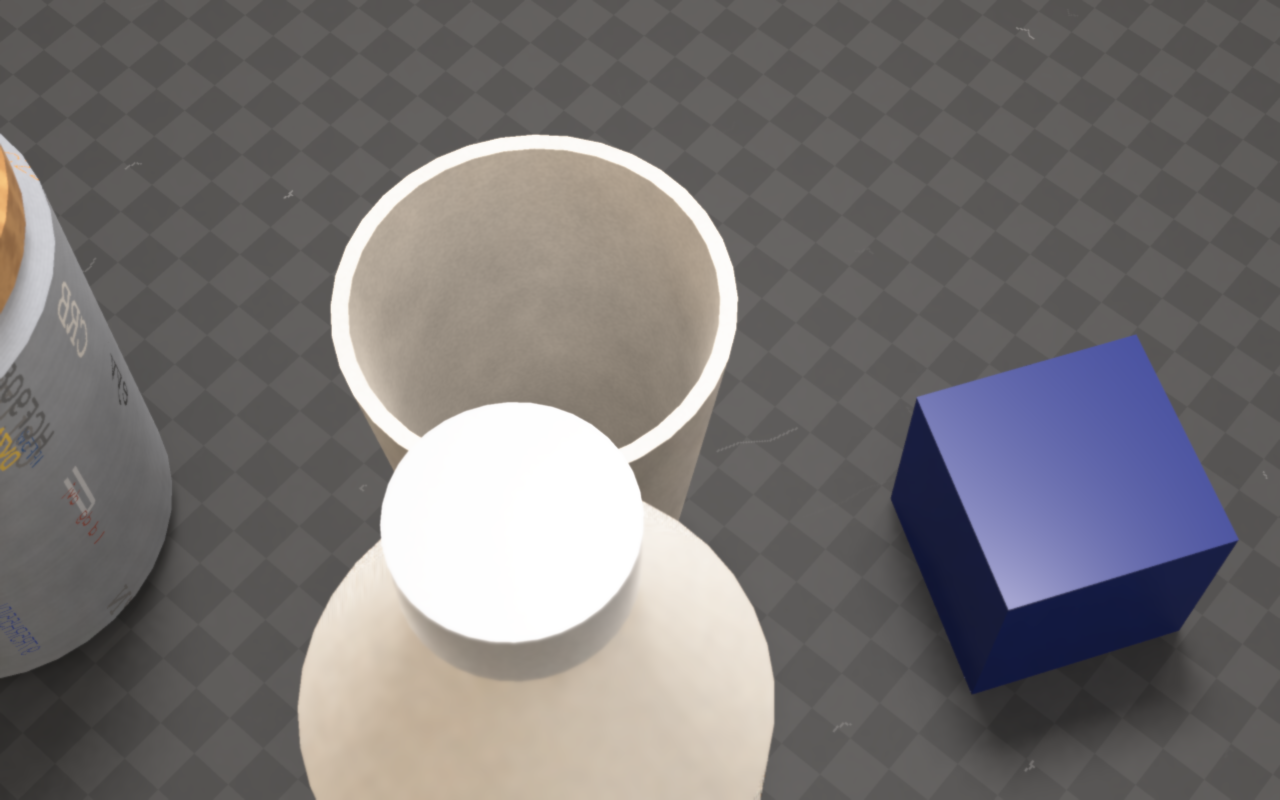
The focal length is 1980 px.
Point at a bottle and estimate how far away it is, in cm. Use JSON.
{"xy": [533, 635], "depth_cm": 22.0}
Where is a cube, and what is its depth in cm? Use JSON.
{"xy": [1057, 513], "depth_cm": 39.1}
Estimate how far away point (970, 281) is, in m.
0.473
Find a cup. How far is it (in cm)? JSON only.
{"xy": [541, 302], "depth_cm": 40.7}
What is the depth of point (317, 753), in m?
0.271
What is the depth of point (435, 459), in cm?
23.0
